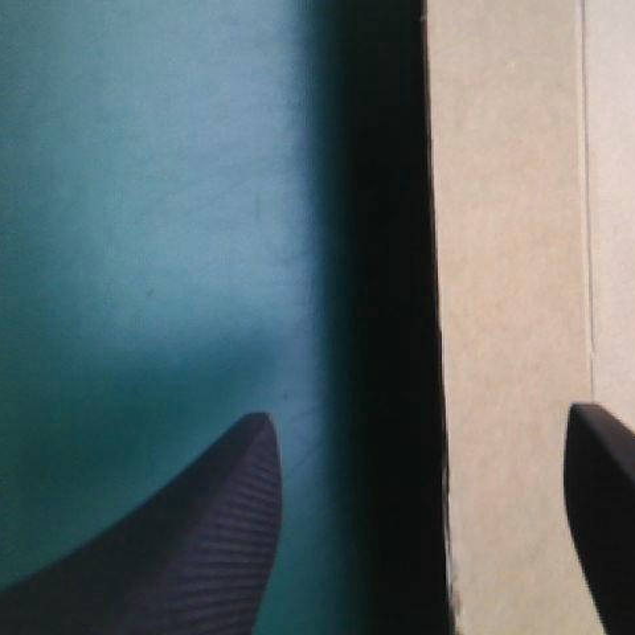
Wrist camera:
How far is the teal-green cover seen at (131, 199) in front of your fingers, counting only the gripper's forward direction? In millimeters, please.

67

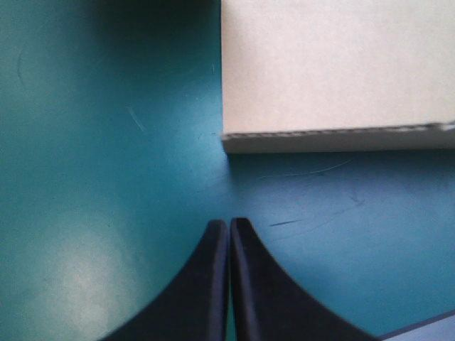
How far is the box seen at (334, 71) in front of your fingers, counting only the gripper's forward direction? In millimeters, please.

87

